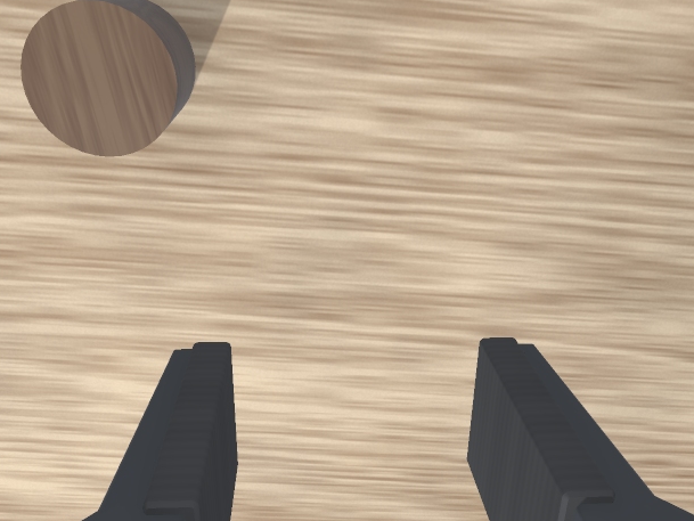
Operator: How far does the cylinder @ <107, 73> lie from the point of view of this shot? (Unit: cm) Reply in plain English.
Robot: 15.1 cm from the camera.
Operator: Please determine how far apart the spot at pixel <396, 339> and the cylinder @ <107, 73> are. (Unit: cm) Reply in plain English.
Robot: I get 12.9 cm.
Operator: Say which is more distant from the camera: the spot at pixel <473, 342> or the spot at pixel <280, 153>. Reply in plain English.
Robot: It's the spot at pixel <473, 342>.
Operator: Find the depth of the spot at pixel <396, 339>. (Unit: cm) Reply in plain English.
Robot: The spot at pixel <396, 339> sits about 22.5 cm away.
Operator: Compute the depth of the spot at pixel <245, 188> in camera coordinates. (Unit: cm) Reply in plain English.
Robot: 19.8 cm or so.
